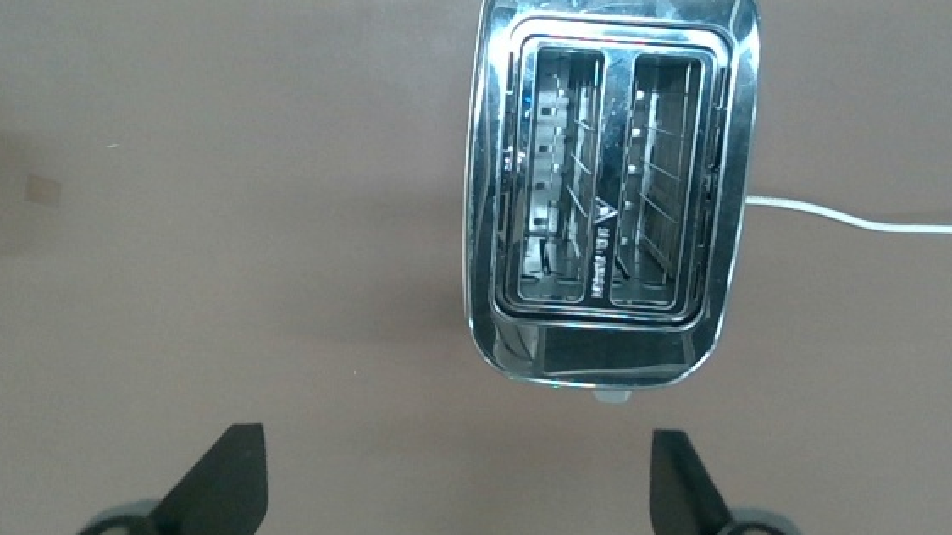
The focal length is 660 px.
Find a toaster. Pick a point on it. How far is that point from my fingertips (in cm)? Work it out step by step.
Where the fingertips would meet: pixel (464, 444), depth: about 16.4 cm
Toaster: pixel (608, 163), depth: about 36.0 cm
Ahead = object depth - fingertip depth = 36.0 - 16.4 = 19.6 cm
Right of the fingertips: about 6.6 cm
Down from the fingertips: about -8.3 cm
Total distance = sqrt(ahead^2 + right^2 + down^2) = sqrt(19.6^2 + 6.6^2 + (-8.3)^2) = 22.3 cm
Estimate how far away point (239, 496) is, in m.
0.14
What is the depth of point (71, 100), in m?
0.54
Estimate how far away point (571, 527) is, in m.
0.60
